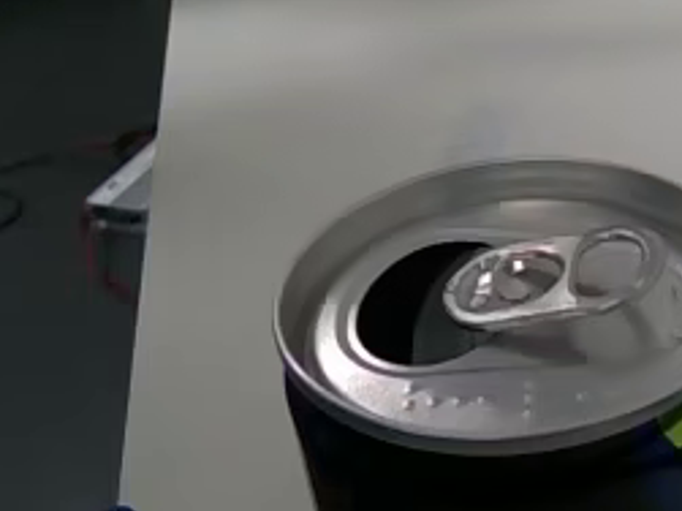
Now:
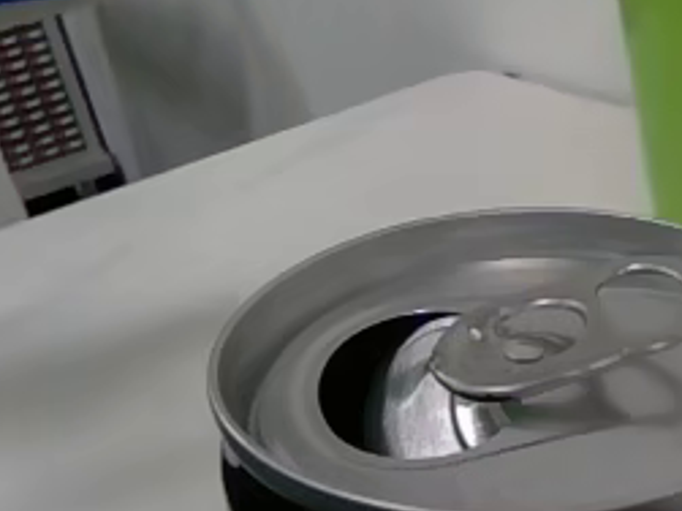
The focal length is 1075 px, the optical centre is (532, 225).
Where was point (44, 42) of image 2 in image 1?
out of view
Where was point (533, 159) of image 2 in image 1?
out of view
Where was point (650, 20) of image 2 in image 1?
out of view
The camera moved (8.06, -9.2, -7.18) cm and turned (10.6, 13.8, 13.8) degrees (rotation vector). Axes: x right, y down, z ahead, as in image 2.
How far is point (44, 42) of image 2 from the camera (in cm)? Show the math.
Match in image 1: out of view, so can't triangulate
Estimated depth ≈ 324.1 cm
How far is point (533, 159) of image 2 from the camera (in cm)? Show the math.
Match in image 1: out of view, so can't triangulate
Estimated depth ≈ 78.2 cm
